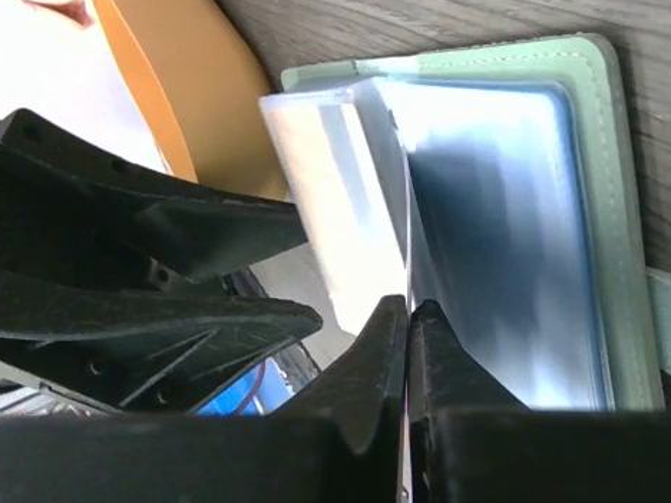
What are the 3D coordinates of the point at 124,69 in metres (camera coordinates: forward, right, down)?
(0.394, -0.127, -0.111)

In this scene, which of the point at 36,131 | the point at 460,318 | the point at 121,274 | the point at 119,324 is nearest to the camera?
the point at 460,318

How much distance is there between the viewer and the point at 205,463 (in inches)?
1.33

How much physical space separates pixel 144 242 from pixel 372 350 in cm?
18.4

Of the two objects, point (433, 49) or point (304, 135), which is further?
point (304, 135)

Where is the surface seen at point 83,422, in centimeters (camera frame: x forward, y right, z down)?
(3.7, -1.4, 0.9)

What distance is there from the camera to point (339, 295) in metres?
0.221

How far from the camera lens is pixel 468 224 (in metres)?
0.140

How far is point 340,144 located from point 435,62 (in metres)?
0.040

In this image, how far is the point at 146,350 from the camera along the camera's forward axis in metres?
0.234

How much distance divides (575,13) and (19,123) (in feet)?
0.684

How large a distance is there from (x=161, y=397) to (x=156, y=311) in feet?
0.154

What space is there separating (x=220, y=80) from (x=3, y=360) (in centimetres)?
13.0

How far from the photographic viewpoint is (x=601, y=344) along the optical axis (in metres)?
0.115

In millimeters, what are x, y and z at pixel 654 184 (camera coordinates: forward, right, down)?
(96, 53, -11)

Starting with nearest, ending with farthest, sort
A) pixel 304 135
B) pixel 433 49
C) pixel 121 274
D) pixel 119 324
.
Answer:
1. pixel 433 49
2. pixel 304 135
3. pixel 119 324
4. pixel 121 274

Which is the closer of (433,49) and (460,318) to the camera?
(433,49)

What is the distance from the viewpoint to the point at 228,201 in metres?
0.251

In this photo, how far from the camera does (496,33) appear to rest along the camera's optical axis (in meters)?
0.118

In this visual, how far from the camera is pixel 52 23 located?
0.451 m

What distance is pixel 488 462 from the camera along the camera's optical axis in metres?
0.032

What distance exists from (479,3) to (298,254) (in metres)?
0.251

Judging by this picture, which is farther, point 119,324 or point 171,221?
point 171,221
